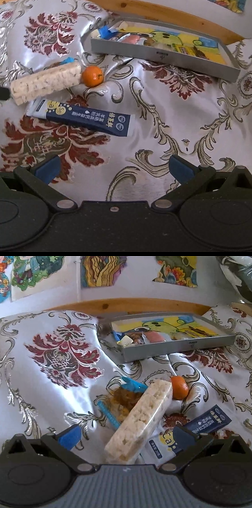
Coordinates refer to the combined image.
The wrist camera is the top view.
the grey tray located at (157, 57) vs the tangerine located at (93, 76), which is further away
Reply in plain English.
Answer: Out of the grey tray located at (157, 57) and the tangerine located at (93, 76), the one further from the camera is the grey tray.
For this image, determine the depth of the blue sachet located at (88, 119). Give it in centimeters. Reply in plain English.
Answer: From where the picture was taken, the blue sachet located at (88, 119) is about 25.1 centimeters away.
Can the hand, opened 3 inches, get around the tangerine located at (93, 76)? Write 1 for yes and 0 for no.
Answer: 1
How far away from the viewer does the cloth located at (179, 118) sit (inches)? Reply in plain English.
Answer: The camera sees the cloth located at (179, 118) at a depth of 10.4 inches.
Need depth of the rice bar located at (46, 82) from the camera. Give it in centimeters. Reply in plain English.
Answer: In camera coordinates, the rice bar located at (46, 82) has a depth of 25.5 centimeters.
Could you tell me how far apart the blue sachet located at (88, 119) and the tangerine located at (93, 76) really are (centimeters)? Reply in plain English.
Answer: In the real scene, the blue sachet located at (88, 119) and the tangerine located at (93, 76) are separated by 7.3 centimeters, point to point.
